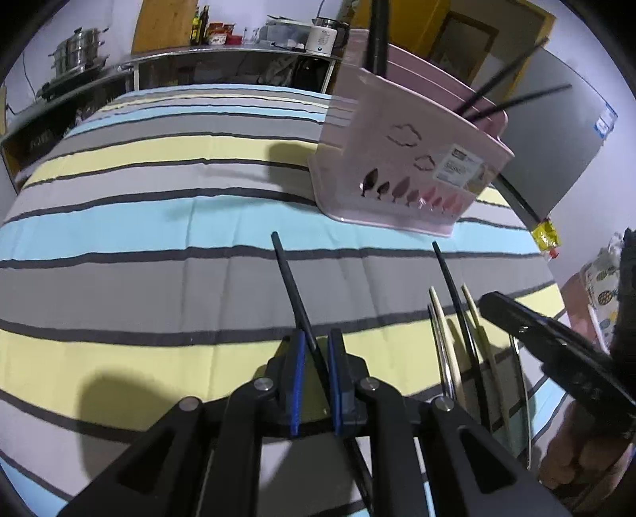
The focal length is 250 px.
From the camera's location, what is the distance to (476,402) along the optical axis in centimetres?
12.7

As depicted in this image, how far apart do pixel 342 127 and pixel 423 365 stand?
0.17 m

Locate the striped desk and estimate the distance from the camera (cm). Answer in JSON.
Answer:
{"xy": [119, 247], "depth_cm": 11.9}

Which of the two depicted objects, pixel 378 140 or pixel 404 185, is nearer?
pixel 378 140

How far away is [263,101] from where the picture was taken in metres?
0.29

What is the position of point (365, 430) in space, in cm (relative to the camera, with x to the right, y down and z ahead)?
(1.6, 5.1, 6.6)

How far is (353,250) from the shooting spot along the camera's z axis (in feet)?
0.55

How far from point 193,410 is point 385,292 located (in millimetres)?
130

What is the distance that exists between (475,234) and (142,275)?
30.9cm

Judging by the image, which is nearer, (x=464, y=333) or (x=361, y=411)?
(x=361, y=411)

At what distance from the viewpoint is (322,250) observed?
0.526 ft

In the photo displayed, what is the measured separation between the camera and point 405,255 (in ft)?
0.59

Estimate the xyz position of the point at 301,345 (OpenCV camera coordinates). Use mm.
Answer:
(-6, 32, 105)

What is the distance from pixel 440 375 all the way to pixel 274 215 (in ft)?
0.51

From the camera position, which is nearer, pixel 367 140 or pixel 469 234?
pixel 367 140

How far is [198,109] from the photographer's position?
0.776ft

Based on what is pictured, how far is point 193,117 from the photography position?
22.0 centimetres

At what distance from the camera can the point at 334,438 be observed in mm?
100
